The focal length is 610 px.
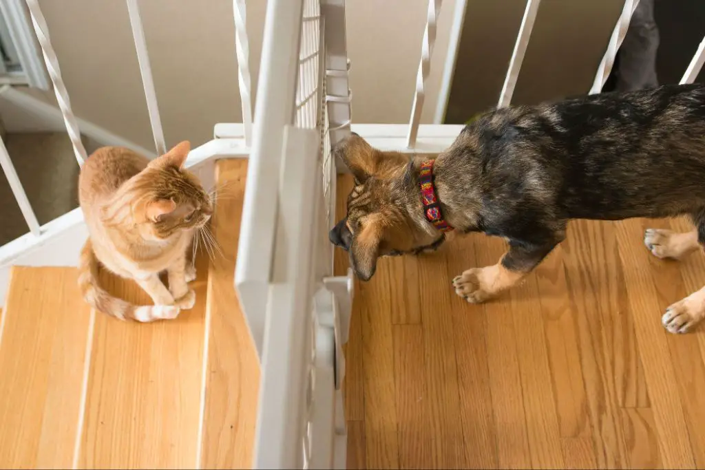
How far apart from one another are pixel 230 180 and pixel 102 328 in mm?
573

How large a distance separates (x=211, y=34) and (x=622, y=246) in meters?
1.73

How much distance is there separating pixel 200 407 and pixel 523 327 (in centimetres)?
90

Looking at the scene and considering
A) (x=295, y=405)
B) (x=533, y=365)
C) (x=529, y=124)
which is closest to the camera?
(x=295, y=405)

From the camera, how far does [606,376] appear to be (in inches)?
63.8

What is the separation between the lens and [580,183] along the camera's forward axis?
1.38 metres

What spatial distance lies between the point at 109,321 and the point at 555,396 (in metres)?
1.28

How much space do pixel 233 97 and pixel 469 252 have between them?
147 centimetres

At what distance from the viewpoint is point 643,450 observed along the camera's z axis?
1527mm

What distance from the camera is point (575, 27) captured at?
2521mm

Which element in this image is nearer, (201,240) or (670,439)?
(670,439)

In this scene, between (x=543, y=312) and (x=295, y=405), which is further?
(x=543, y=312)

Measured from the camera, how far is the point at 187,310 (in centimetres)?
179

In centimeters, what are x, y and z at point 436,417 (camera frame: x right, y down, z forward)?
(22, 47, 157)

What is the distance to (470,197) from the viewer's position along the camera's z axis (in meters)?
1.40

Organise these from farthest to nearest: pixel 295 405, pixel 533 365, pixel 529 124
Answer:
pixel 533 365, pixel 529 124, pixel 295 405

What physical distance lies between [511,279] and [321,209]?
0.77m

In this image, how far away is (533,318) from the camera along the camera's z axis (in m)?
1.70

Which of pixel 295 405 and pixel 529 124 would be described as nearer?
pixel 295 405

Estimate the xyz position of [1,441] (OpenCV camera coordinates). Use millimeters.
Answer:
(-1010, 595, 1744)

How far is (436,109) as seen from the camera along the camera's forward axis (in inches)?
114

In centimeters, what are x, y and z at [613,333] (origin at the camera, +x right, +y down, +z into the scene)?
(72, 27, 168)

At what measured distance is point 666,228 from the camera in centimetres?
184
